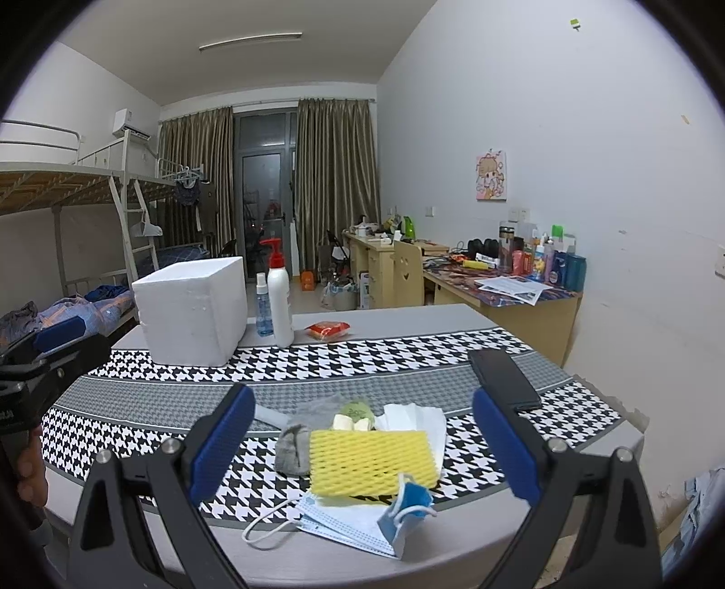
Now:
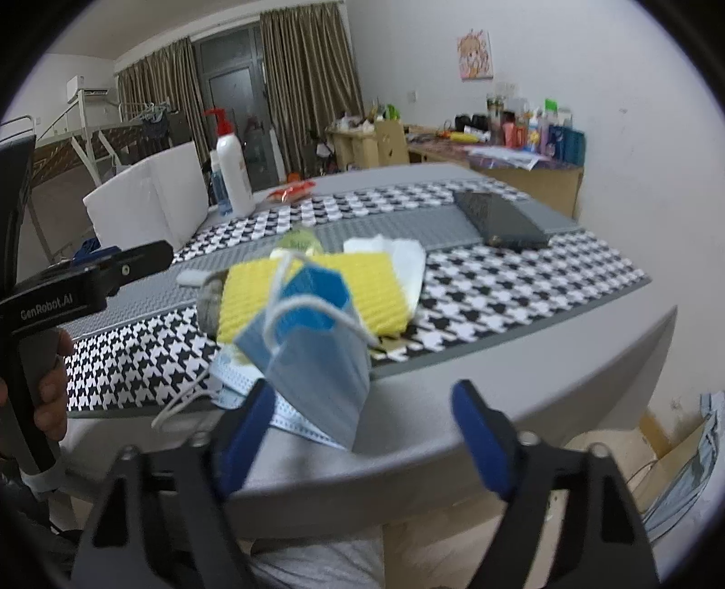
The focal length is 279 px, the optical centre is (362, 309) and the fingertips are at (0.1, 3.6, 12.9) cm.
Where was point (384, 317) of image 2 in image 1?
[423, 481]
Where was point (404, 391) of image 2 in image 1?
[432, 525]
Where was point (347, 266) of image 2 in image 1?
[399, 442]
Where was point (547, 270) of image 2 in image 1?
[536, 429]
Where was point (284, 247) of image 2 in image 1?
[344, 414]
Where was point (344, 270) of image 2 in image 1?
[398, 446]
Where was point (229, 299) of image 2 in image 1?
[318, 463]
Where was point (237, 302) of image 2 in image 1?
[326, 467]
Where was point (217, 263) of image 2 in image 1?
[269, 398]
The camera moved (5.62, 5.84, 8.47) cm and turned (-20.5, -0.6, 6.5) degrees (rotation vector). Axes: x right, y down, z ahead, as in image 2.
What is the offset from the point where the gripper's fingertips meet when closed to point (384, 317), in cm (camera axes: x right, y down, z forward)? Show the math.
Same point in image 1: (423, 481)
Lens distortion: too large to triangulate
Depth by eye ≈ 16.4 cm
Right of the camera = (x - centre x) * depth / focal length = (384 - 362) * 16.4 / 279 = 1.3 cm
Down from the camera = (y - centre y) * depth / focal length = (317 - 309) * 16.4 / 279 = 0.5 cm
Offset = (right, down, depth) - fingertips = (1.3, 0.5, 16.4) - (0.1, 3.6, 12.9) = (1.2, -3.1, 3.5) cm
Between the fingers? no
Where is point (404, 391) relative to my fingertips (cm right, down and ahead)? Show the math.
Same point in image 1: (432, 525)
Lens distortion: too large to triangulate
Depth by eye ≈ 15.0 cm
Right of the camera ≈ 2.4 cm
Down from the camera ≈ 4.6 cm
Offset = (right, down, depth) - fingertips = (2.4, 4.6, 15.0) - (0.1, 3.6, 12.9) = (2.3, 1.0, 2.1) cm
Between the fingers? no
